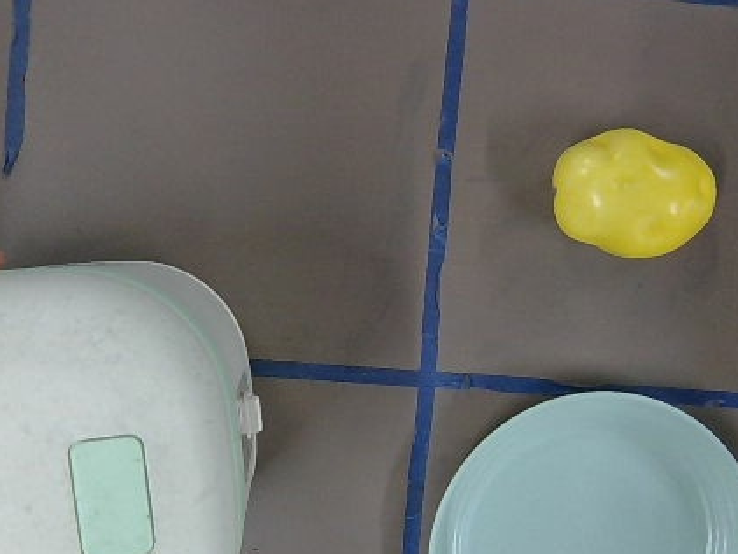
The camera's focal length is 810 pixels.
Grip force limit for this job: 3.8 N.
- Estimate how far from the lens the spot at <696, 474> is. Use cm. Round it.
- 48 centimetres.
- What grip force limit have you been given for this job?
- 3.8 N
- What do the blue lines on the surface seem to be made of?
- They seem to be strips of blue adhesive tape.
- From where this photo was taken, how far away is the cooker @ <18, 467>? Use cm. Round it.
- 29 centimetres.
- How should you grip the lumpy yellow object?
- Close gently around its sides and check the grip is secure before lifting, since its surface looks smooth and uneven.
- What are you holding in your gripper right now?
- Nothing that can be seen
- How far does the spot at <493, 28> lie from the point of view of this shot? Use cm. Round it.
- 47 centimetres.
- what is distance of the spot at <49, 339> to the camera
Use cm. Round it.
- 29 centimetres.
